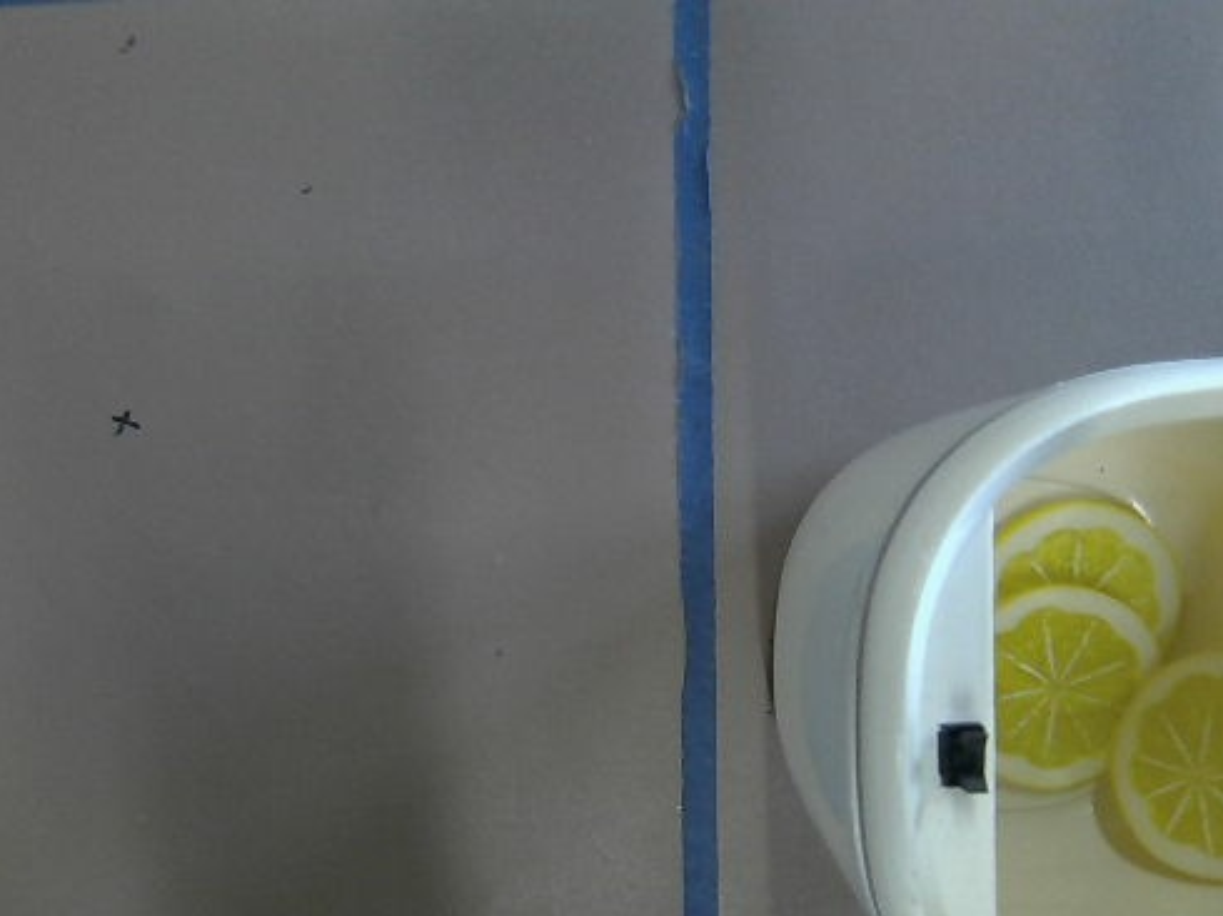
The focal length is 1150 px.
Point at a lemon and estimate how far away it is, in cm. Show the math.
Position in the image: (1214, 737)
Edge pixels: (1210, 652), (1210, 879)
Apparent size = 879 - 652 = 227 px
Real size ≈ 6.0 cm
Depth = focal length × real size / apparent size = 1150 × 6.0 / 227 = 30.4 cm
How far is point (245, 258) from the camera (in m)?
0.332
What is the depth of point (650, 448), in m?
0.333
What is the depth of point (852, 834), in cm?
21.8
